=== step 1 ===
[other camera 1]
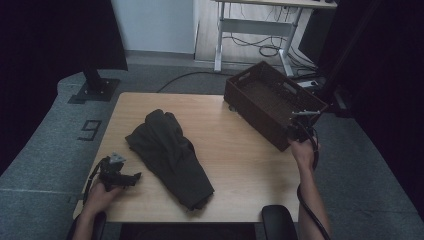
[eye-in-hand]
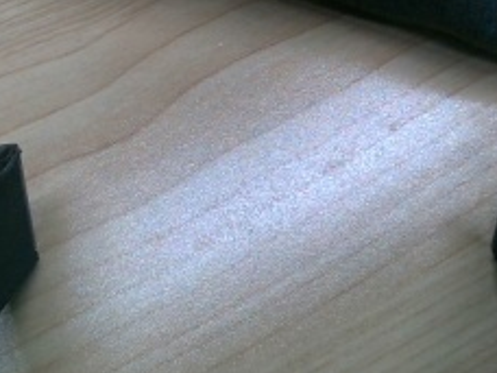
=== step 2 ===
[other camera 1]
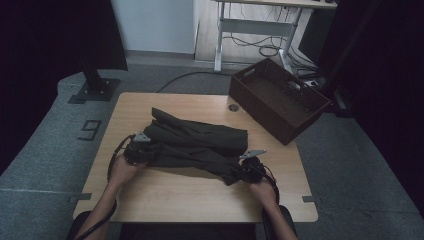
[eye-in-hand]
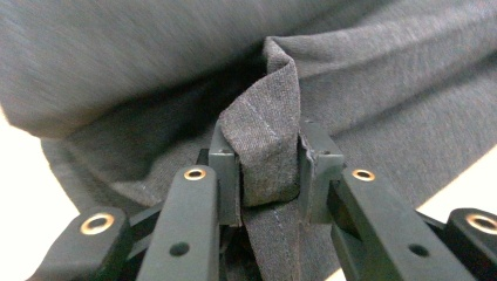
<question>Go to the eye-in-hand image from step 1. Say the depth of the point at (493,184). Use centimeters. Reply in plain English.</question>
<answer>From the lens, the point at (493,184) is about 10.8cm away.</answer>
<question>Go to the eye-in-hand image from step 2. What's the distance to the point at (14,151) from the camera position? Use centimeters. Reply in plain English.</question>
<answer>Measured from the camera, the point at (14,151) is 13.6cm away.</answer>
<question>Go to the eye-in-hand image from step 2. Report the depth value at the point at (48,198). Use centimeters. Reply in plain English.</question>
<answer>Measured from the camera, the point at (48,198) is 12.6cm away.</answer>
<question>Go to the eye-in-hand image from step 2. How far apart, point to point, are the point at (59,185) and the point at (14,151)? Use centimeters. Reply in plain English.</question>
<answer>The actual distance between the point at (59,185) and the point at (14,151) is close to 3.9cm.</answer>
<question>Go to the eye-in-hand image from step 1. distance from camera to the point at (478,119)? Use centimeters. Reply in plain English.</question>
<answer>The photo places the point at (478,119) at a depth of 11.4cm.</answer>
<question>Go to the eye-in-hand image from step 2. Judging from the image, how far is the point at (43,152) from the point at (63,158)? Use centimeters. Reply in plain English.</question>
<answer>Taking depth into account, the point at (43,152) and the point at (63,158) are 2.1cm apart.</answer>
